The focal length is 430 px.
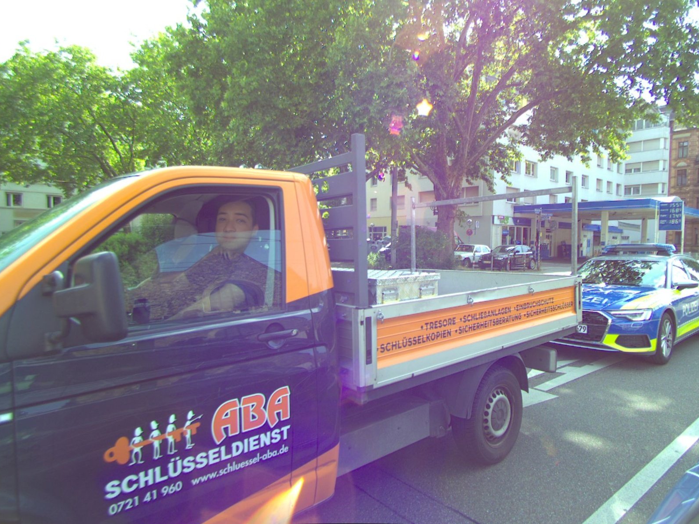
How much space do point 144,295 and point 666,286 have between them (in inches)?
267

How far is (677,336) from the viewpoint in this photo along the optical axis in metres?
6.02

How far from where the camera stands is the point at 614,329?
5638mm

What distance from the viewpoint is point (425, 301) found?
516 cm

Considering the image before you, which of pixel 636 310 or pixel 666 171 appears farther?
pixel 666 171

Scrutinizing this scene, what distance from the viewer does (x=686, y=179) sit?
5420 cm

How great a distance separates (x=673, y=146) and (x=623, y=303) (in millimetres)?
63435

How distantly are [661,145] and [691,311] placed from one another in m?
61.6

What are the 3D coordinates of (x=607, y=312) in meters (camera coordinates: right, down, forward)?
(3.39, 0.64, 5.68)

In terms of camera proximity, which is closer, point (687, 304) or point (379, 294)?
point (379, 294)

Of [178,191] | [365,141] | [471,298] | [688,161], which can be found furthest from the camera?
[688,161]

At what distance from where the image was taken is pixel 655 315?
5.62 m

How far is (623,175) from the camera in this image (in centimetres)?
5671

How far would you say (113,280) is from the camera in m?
1.39

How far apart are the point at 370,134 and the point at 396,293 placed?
3.19m

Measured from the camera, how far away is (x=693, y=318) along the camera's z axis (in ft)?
21.6

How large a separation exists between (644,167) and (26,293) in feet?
226

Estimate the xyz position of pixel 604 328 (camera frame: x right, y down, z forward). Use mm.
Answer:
(3336, 838, 5659)

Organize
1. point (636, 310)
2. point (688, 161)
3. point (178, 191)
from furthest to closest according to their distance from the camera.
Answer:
point (688, 161), point (636, 310), point (178, 191)

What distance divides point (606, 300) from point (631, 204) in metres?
33.0

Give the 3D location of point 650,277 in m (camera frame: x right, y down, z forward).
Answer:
(5.06, 0.25, 7.26)

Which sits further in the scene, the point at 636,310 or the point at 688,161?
the point at 688,161

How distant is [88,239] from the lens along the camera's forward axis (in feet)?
5.10
